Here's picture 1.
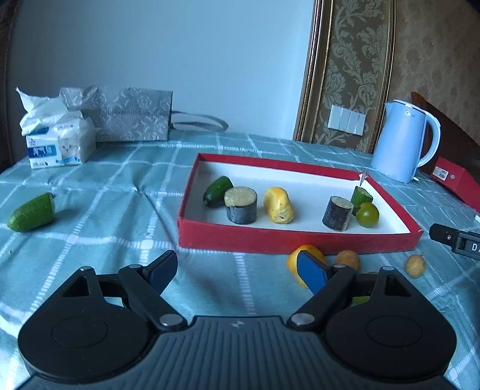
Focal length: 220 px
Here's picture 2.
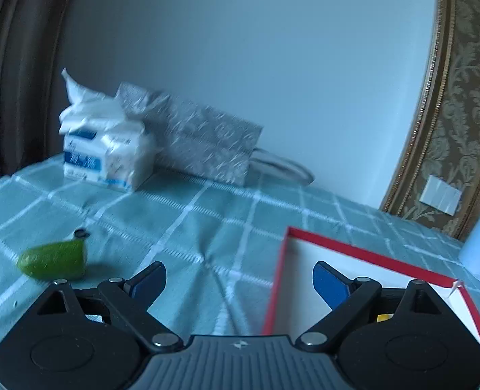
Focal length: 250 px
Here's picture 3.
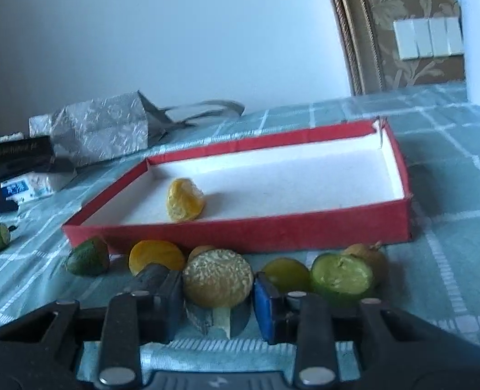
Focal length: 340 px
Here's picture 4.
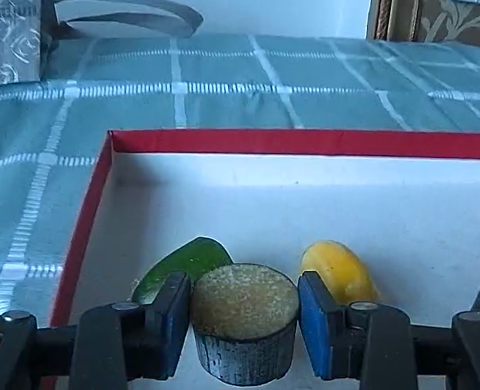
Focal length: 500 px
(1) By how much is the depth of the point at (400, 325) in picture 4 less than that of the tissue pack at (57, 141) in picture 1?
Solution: 20.2 cm.
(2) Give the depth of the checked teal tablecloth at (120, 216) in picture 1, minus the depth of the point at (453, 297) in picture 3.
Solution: 6.8 cm.
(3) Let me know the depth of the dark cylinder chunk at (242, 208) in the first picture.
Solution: About 23.5 cm.
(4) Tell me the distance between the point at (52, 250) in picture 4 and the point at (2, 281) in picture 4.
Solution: About 3.2 cm.
